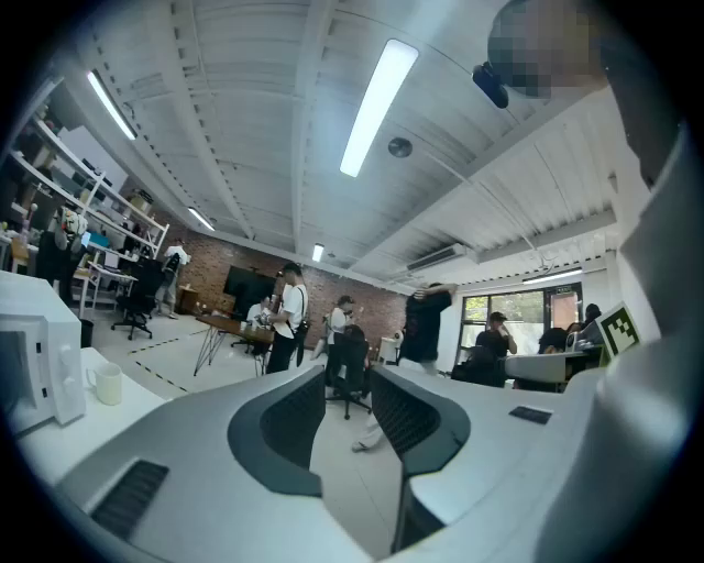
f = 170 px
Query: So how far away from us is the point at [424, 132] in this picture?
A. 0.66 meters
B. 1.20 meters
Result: B
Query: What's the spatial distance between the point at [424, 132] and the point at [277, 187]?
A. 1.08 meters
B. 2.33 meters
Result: B
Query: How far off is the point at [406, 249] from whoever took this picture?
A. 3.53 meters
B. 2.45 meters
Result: A
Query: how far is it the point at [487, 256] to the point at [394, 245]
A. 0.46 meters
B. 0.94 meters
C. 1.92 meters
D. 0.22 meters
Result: C
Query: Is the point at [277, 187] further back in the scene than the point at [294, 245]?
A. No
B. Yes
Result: A
